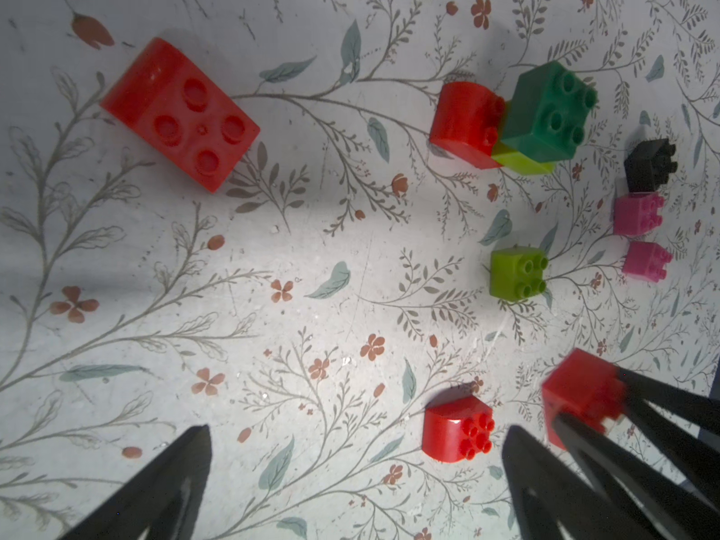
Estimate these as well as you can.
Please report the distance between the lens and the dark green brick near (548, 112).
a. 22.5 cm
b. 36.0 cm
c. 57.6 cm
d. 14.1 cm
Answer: d
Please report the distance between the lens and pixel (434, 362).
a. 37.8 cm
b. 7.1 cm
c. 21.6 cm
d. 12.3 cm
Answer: c
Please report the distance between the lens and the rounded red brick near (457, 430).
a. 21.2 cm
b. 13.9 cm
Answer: a
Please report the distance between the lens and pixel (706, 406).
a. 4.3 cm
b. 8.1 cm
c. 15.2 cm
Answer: c
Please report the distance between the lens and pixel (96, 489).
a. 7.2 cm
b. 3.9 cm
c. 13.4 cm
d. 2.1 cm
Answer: c
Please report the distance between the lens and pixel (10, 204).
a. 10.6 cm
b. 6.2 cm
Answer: a
